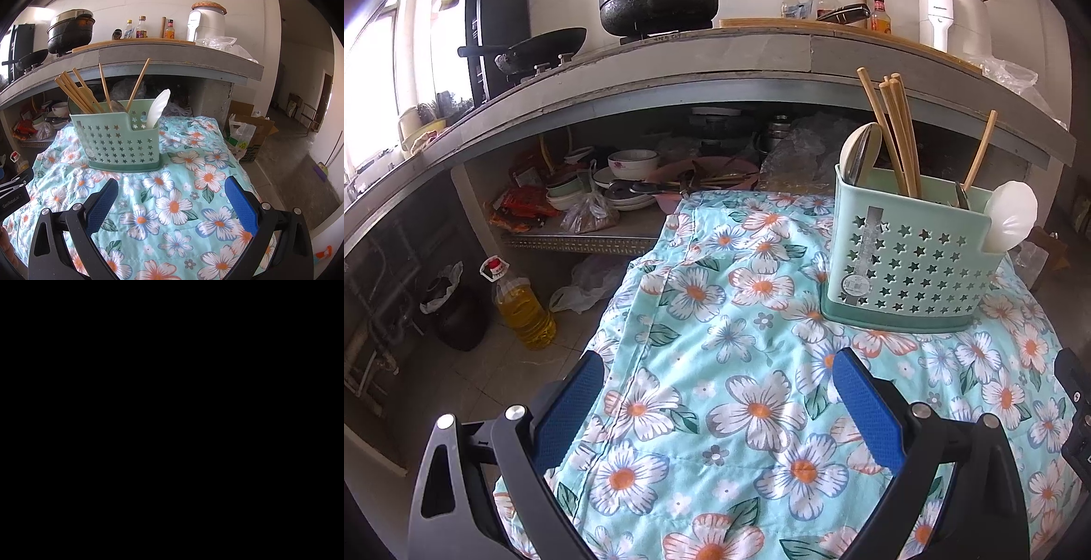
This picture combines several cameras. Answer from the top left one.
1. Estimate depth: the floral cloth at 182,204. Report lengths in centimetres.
About 21.5 centimetres
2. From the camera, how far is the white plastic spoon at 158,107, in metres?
About 0.209 metres
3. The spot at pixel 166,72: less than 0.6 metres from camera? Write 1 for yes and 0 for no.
1
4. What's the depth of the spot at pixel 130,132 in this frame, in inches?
About 8.7 inches
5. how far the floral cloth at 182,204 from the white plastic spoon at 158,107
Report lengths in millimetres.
About 171 millimetres
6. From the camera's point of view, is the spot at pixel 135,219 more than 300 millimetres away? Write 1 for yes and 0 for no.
0
